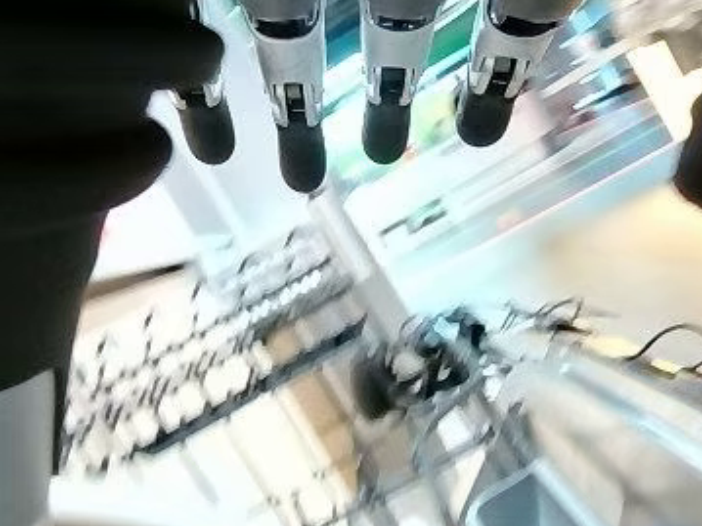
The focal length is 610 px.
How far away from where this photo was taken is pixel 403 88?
0.18 meters

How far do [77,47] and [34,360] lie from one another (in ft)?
0.12

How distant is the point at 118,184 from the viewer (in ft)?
0.21

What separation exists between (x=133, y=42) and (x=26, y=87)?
10 millimetres

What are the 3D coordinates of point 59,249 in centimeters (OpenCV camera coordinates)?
(-3.1, -0.1, 6.4)

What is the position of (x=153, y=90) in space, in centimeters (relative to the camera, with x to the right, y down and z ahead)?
(-2.0, -1.7, 6.2)

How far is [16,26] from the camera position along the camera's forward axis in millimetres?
49

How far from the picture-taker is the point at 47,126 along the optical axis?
56 mm

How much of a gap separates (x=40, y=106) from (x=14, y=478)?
5.2cm

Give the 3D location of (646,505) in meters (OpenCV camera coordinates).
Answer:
(0.142, 0.118, 0.302)

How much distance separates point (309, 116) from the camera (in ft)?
0.60

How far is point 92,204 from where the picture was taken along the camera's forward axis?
62 millimetres

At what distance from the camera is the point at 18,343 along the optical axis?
2.58 inches

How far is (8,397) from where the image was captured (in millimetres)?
69

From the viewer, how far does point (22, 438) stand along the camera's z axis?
0.250 ft
